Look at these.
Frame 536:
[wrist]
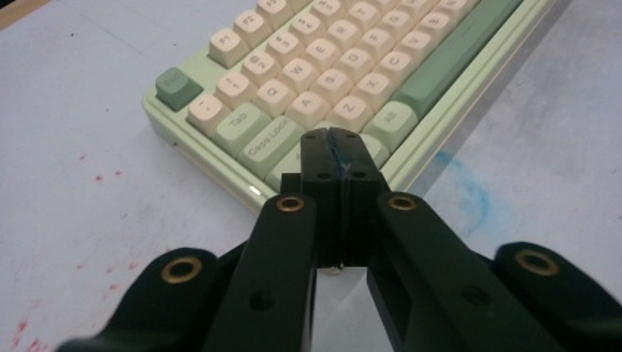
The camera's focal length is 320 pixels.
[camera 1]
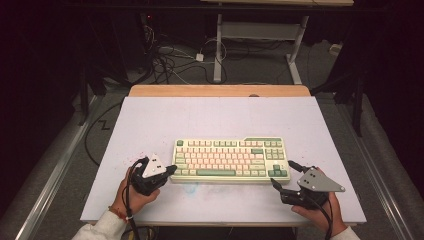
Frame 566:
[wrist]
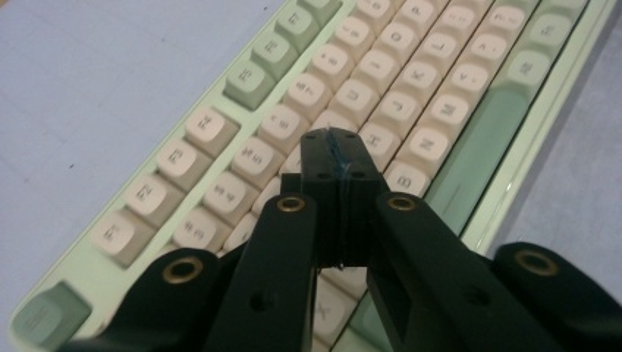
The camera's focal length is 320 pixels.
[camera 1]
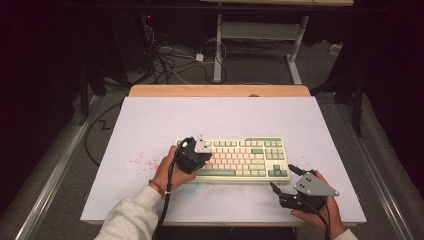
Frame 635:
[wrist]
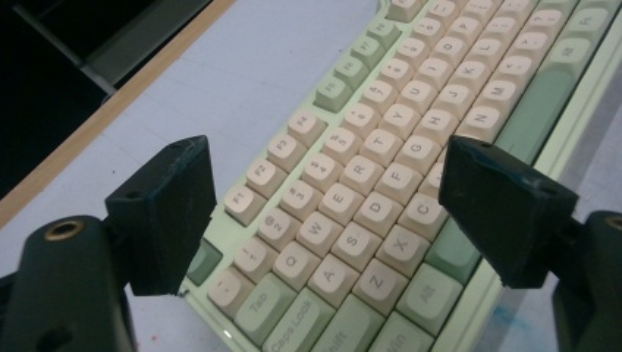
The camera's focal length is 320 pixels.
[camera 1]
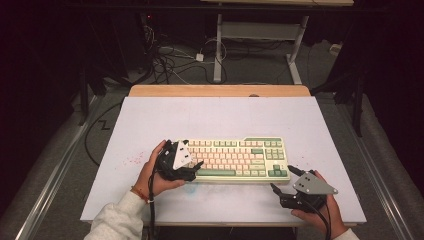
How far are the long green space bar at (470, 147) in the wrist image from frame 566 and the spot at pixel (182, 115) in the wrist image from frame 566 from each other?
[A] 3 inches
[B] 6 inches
[B]
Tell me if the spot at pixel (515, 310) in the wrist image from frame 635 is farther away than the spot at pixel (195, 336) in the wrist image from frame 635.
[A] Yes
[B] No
[B]
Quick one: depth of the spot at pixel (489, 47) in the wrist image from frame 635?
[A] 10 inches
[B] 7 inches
[B]
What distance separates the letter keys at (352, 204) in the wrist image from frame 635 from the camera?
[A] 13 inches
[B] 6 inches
[B]
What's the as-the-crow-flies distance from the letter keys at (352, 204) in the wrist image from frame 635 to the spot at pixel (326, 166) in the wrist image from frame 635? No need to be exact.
1 inch
